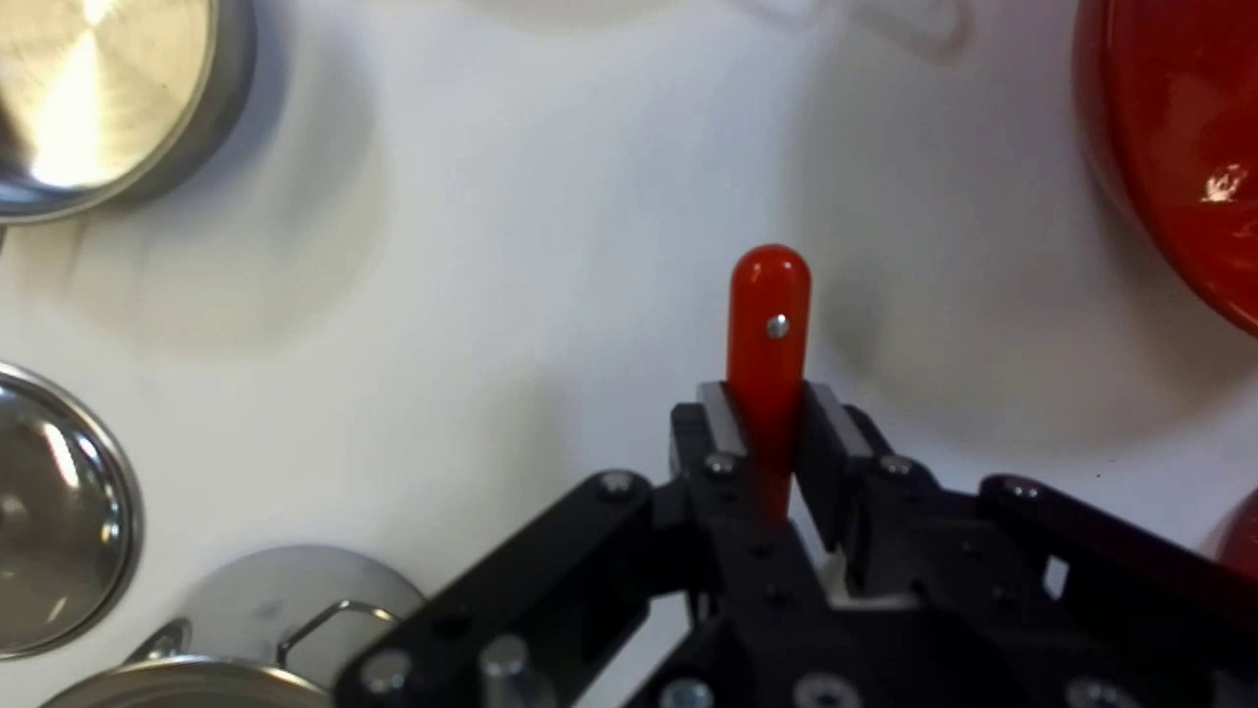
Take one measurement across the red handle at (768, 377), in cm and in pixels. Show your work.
Physical size ~ 1.7 cm
Edges: (726, 374), (801, 381)
Size in pixels = sqrt((801 - 726)**2 + (381 - 374)**2) = 75 px
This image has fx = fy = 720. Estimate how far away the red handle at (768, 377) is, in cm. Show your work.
Depth = focal length * physical size / size in pixels = 720 * 1.7 / 75 = 16.3 cm
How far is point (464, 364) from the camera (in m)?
0.215
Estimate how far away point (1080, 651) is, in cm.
7.8
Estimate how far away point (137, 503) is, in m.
0.218
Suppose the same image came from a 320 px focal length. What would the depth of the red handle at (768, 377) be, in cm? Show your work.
Depth = focal length * physical size / size in pixels = 320 * 1.7 / 75 = 7.3 cm
